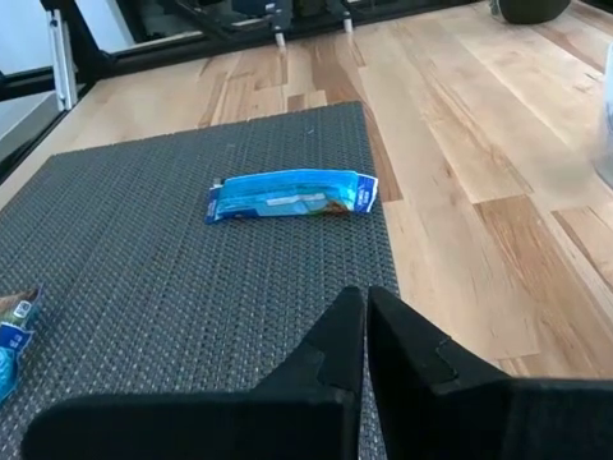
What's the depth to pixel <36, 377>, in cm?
24.4 centimeters

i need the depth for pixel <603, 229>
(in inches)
9.5 inches

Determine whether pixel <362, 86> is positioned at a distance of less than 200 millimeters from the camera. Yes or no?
no

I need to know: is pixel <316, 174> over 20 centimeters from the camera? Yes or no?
yes

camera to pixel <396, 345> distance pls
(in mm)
72 millimeters

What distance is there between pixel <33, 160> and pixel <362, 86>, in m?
0.394 meters

